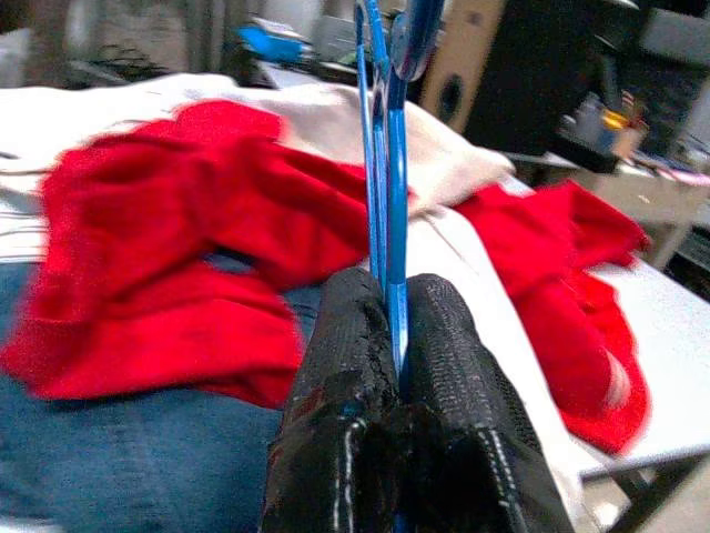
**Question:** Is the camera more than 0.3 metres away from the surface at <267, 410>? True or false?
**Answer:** False.

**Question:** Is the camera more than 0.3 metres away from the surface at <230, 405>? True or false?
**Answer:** False.

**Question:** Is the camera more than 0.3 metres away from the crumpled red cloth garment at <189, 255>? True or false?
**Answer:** False.

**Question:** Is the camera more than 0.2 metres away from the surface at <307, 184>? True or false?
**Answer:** True.

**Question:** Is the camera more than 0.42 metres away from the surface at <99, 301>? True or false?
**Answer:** False.

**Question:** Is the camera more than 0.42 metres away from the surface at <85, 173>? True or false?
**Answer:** False.

